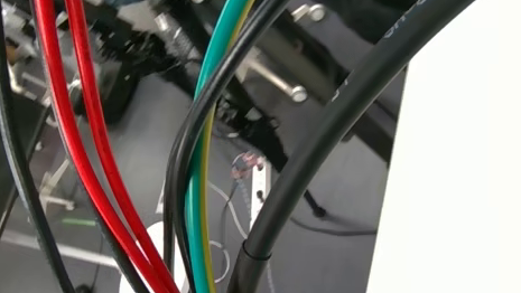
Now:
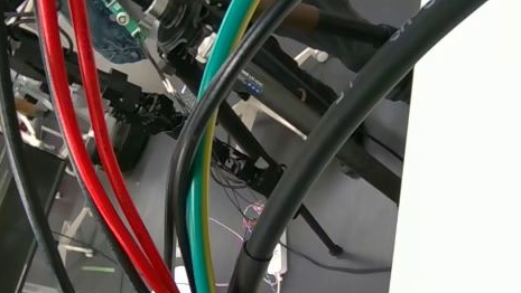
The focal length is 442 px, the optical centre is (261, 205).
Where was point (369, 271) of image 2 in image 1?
[352, 233]
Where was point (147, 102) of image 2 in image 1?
[138, 40]
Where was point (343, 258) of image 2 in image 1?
[326, 220]
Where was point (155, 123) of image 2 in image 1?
[145, 63]
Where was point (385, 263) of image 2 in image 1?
[371, 226]
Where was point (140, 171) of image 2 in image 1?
[125, 123]
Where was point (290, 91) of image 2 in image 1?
[286, 39]
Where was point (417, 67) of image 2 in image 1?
hidden
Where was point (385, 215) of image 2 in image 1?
[371, 179]
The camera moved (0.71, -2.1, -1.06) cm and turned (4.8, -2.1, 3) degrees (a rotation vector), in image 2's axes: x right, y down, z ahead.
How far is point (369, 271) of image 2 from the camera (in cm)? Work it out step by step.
Match in image 1: (352, 233)
Lens distortion: small
With the camera's turn undone = (352, 233) rotated by (-4.8, 2.1, -3) degrees = (372, 266)
Parallax in y = 266 − 271 = -5 px, too small to triangulate
Estimated depth ≈ 164.2 cm
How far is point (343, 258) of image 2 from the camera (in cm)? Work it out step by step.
Match in image 1: (326, 220)
Lens distortion: small
With the camera's turn undone = (326, 220) rotated by (-4.8, 2.1, -3) degrees = (345, 254)
Parallax in y = 254 − 258 = -4 px, too small to triangulate
Estimated depth ≈ 175.1 cm
